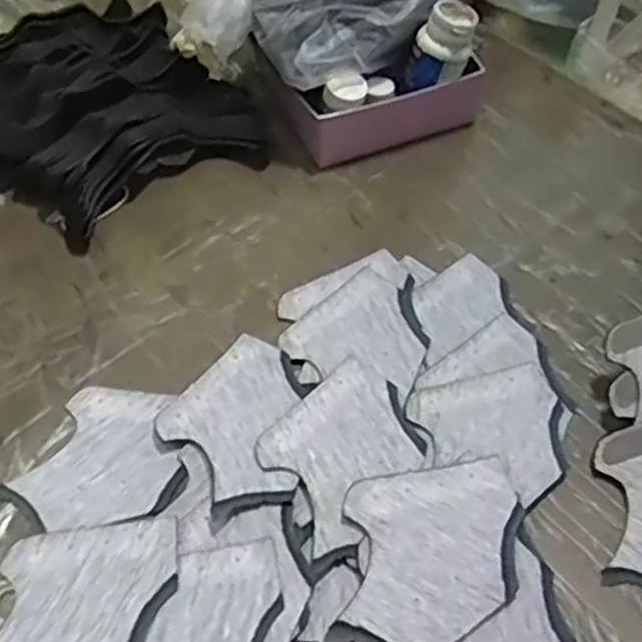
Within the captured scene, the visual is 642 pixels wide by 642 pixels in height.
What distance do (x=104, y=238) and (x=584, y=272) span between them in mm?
401

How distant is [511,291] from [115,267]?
320 millimetres

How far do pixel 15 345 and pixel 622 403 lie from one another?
436 mm

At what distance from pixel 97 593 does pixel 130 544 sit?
0.105 feet

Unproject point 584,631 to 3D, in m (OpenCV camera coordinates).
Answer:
(0.151, 0.177, 0.445)

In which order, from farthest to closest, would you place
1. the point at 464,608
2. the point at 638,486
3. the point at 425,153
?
the point at 425,153 → the point at 638,486 → the point at 464,608

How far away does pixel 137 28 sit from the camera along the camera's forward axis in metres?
0.724

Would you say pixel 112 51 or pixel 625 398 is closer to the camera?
pixel 625 398

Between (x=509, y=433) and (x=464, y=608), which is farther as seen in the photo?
(x=509, y=433)

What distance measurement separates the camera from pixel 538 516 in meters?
0.488

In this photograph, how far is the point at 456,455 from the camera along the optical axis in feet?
1.661

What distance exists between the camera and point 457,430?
1.700ft

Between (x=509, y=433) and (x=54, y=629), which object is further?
(x=509, y=433)

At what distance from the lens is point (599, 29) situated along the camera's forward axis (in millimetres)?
813

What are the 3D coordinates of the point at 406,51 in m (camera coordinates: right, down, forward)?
(0.076, -0.239, 0.673)

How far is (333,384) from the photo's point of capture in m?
0.540

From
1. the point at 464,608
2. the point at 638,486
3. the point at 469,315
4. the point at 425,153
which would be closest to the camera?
the point at 464,608

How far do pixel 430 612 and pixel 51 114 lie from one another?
20.19 inches

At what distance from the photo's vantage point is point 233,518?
0.476 metres

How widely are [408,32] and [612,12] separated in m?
0.271

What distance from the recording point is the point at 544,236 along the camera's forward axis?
64.3 cm

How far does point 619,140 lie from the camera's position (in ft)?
2.338

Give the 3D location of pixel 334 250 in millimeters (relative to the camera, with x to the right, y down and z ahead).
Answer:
(11, -58, 632)
